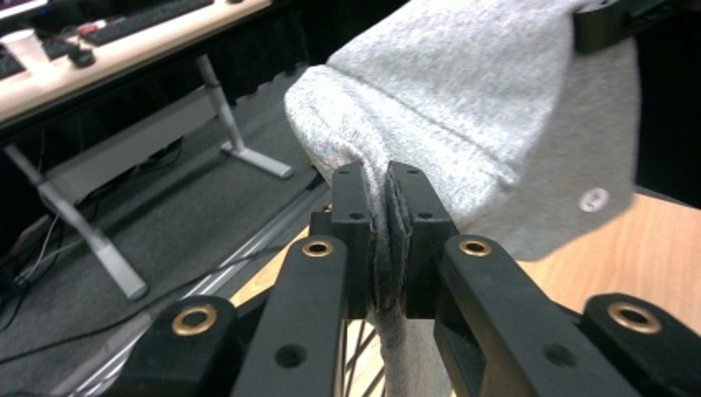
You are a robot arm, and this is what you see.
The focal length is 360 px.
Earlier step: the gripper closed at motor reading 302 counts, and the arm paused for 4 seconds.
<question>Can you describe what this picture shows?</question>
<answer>A black gripper pinches a piece of light grey cloth above a wooden surface, with a desk and a dark carpeted floor in the background.</answer>
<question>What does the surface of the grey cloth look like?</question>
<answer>It has a speckled, heathered light grey look with a visible seam line.</answer>
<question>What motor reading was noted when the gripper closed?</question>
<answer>The gripper closed at a motor reading of 302 counts.</answer>
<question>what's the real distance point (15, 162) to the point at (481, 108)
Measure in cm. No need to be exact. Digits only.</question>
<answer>152</answer>
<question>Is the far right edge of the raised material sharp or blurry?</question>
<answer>Somewhat blurry</answer>
